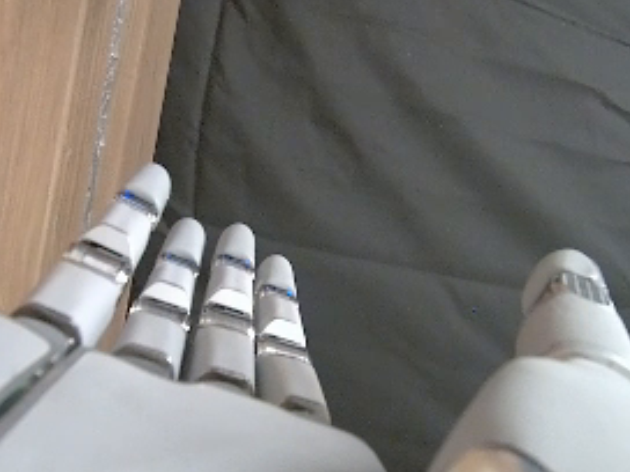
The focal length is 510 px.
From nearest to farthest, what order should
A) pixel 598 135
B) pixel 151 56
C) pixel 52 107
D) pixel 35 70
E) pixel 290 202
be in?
pixel 35 70 < pixel 52 107 < pixel 151 56 < pixel 290 202 < pixel 598 135

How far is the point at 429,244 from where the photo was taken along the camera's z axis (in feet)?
2.433

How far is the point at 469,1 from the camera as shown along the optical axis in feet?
2.467

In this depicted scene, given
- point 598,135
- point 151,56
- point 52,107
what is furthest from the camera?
point 598,135

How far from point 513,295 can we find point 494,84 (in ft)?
0.930

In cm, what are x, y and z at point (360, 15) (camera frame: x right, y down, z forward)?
(5.8, -27.5, 71.3)

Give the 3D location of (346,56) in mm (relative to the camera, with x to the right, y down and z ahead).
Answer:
(39, -222, 709)

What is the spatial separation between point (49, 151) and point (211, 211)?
377mm

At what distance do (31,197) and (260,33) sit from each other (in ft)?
1.531

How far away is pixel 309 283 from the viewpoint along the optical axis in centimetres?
70.3

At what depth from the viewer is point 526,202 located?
0.777m

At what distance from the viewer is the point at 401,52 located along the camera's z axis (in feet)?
2.388

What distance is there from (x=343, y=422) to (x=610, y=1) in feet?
2.290

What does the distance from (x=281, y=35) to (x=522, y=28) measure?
0.354 meters

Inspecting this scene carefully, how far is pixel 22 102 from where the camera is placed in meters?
0.247

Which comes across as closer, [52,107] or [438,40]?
[52,107]

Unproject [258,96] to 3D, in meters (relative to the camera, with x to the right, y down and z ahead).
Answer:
(-0.077, -0.169, 0.681)

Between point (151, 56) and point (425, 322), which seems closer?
point (151, 56)

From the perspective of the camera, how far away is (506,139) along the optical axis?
2.517 ft

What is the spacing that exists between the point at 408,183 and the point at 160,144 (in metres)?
0.340

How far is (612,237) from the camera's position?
81.2 centimetres

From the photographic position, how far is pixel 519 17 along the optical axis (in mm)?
771

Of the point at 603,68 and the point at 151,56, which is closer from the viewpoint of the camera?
the point at 151,56
